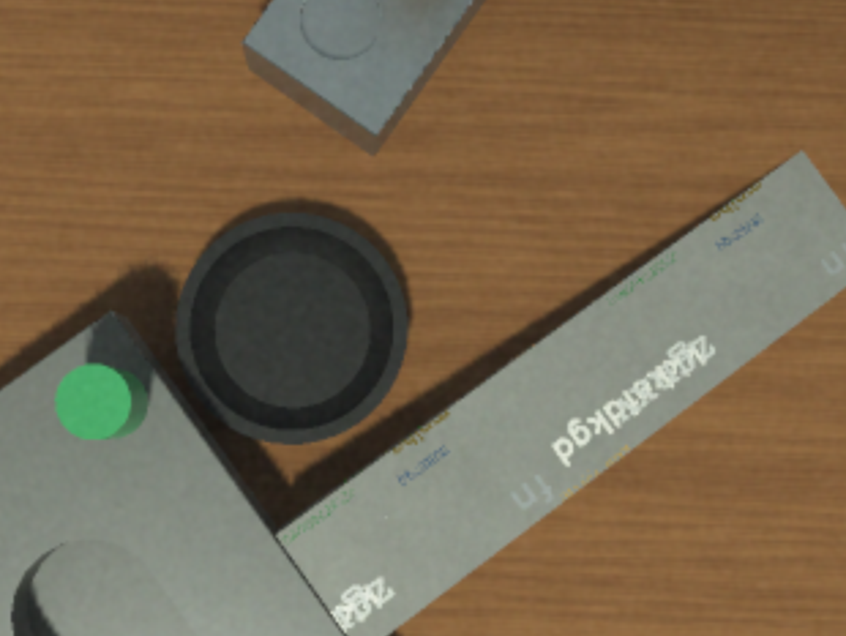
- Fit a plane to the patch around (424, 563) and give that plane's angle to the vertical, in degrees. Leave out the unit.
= 79
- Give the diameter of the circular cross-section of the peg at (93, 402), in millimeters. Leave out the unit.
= 21
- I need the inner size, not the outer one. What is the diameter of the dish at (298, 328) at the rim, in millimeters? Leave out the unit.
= 63
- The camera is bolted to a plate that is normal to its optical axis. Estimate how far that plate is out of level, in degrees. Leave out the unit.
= 5
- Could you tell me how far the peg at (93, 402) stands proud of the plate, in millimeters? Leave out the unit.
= 40
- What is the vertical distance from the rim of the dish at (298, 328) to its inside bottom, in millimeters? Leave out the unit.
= 10
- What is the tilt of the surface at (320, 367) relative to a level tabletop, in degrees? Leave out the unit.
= 0
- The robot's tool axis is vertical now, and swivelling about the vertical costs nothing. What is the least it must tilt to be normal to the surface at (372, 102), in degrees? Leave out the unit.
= 0
